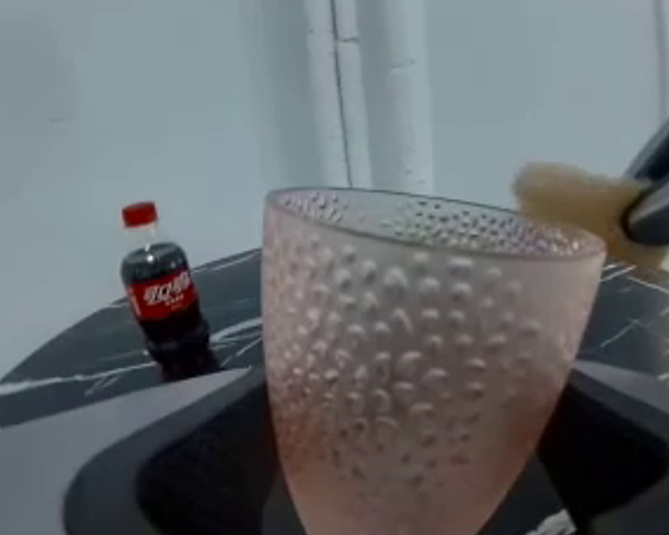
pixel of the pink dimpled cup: (423, 376)
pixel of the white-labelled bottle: Not found.
